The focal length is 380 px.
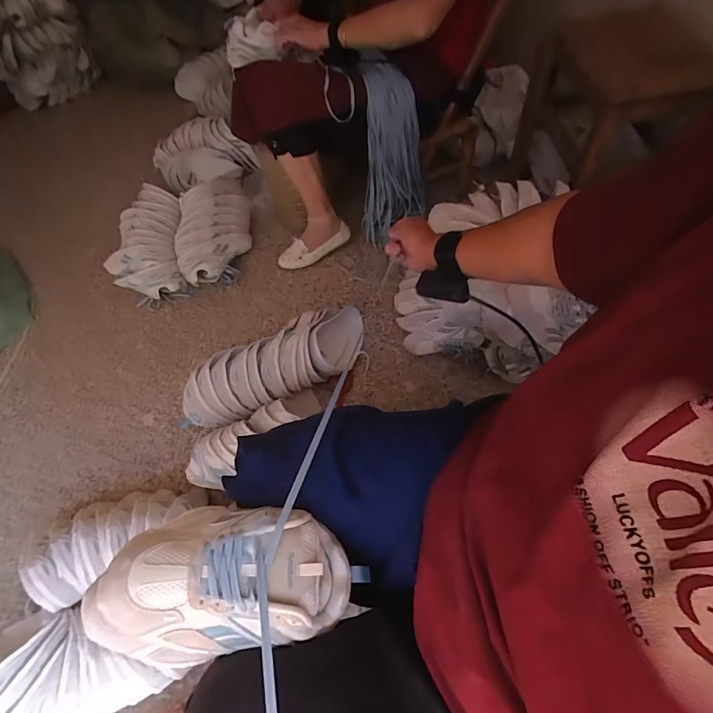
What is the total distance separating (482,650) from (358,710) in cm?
12.8

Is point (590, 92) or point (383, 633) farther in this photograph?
point (590, 92)

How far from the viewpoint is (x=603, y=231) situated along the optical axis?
516 mm

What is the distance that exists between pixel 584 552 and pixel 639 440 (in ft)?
0.24

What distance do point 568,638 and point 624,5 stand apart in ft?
4.28

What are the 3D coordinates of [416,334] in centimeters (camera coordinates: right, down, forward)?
(14.2, -5.3, 91.9)

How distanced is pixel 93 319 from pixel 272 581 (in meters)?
1.14

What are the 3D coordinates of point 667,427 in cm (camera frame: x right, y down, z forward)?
(15.4, 3.5, 19.0)

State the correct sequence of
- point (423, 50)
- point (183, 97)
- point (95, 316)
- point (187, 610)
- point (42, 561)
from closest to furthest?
point (187, 610) < point (42, 561) < point (423, 50) < point (95, 316) < point (183, 97)

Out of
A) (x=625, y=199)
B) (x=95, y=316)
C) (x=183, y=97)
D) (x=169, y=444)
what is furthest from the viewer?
(x=183, y=97)

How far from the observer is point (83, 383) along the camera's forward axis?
1064 millimetres

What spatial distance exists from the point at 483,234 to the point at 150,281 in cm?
99.4

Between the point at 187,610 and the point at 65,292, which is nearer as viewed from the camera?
the point at 187,610

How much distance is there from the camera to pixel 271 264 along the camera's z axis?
1.20 metres

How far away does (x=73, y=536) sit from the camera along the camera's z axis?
699mm

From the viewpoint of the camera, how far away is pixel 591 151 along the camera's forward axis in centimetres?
81.1

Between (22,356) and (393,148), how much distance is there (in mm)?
1224

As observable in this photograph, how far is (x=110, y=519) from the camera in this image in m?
0.72

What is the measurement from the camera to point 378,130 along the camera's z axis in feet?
2.94

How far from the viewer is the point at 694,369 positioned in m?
0.19

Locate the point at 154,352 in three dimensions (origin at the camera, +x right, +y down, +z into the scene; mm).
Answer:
(-574, -10, 1093)

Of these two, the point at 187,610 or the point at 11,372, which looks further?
the point at 11,372

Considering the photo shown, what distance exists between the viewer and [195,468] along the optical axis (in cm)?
77.8
